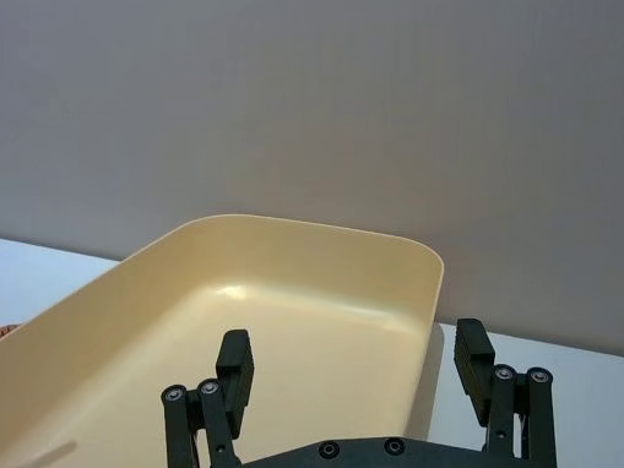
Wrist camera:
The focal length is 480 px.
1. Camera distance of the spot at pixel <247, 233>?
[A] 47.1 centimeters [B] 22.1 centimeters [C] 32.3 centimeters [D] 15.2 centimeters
A
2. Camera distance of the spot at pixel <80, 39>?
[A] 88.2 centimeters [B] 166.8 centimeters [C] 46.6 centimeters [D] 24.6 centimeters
C
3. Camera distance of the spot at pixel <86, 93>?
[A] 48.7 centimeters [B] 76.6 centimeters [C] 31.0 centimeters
A
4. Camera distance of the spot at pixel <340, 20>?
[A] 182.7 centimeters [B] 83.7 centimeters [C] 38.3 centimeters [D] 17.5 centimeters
C
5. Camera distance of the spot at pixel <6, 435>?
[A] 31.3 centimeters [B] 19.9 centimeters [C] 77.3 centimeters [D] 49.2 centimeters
A
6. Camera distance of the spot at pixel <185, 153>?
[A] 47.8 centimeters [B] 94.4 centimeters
A
